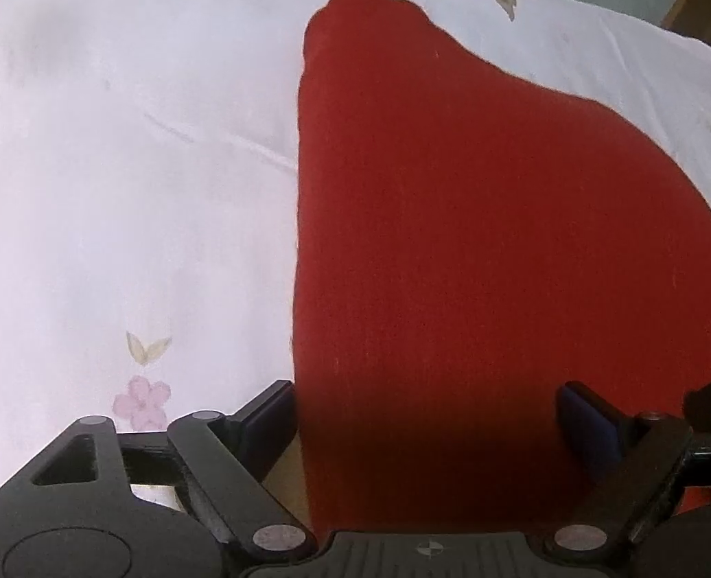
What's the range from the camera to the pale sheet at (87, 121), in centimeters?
23.3 cm.

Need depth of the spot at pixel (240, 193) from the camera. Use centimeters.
22.9 cm.

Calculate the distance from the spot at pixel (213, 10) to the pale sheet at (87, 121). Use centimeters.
14.6 cm.

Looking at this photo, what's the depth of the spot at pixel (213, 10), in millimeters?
320 mm.

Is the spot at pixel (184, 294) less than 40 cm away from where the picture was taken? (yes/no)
Yes.

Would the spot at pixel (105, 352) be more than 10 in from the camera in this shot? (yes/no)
No.

